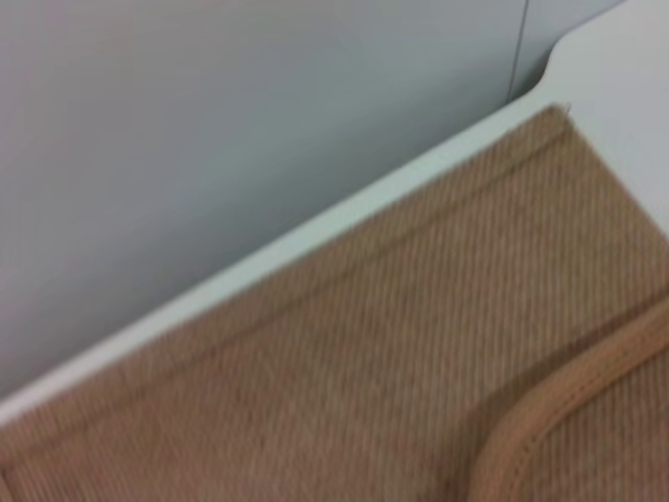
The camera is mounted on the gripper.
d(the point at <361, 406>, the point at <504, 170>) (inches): 4
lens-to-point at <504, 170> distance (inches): 10
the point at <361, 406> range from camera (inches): 9
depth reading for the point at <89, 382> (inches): 9
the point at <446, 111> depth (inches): 14
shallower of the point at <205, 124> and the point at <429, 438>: point at <429, 438>
